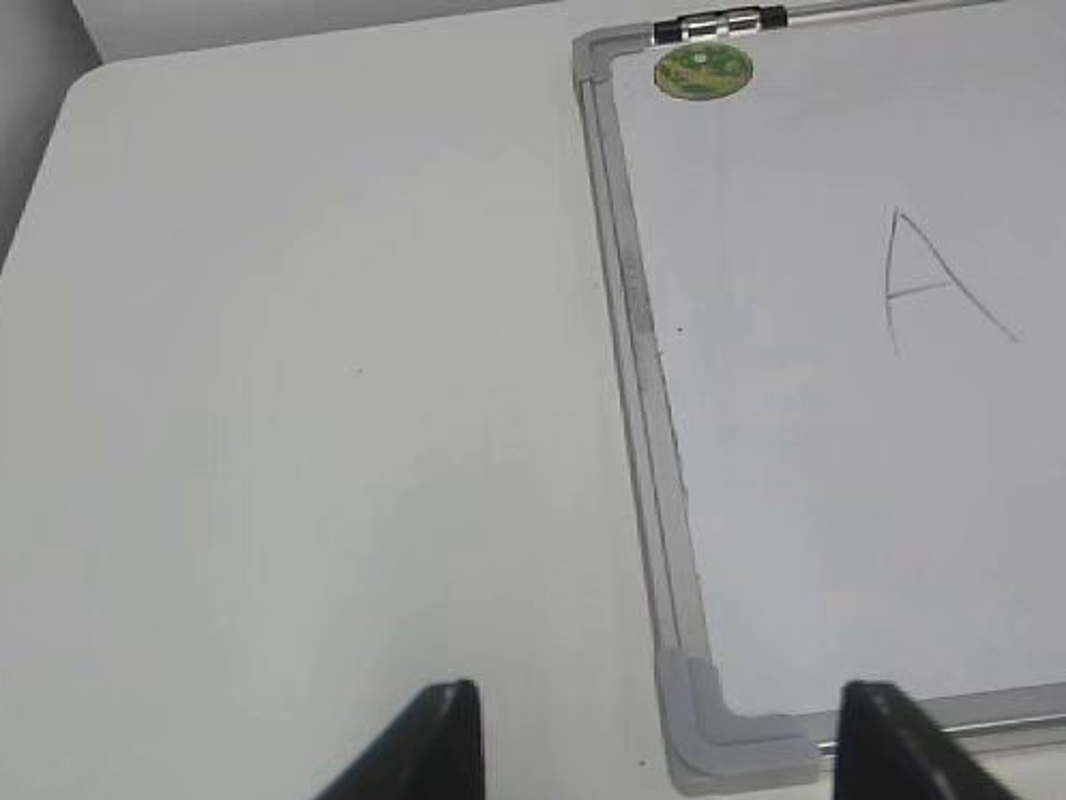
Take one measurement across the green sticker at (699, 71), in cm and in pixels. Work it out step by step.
Actual size ≈ 5.3 cm
Endpoints: (655, 71), (751, 71)
Size in pixels = 751 - 655 = 96 px
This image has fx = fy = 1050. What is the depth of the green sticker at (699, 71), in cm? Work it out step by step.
Distance = focal length × actual size / size in pixels = 1050 × 5.3 / 96 = 58.0 cm
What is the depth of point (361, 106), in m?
0.600
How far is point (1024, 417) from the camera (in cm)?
41.4
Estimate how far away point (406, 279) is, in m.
0.506
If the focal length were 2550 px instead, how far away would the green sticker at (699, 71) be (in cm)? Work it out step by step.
Distance = focal length × actual size / size in pixels = 2550 × 5.3 / 96 = 140.8 cm
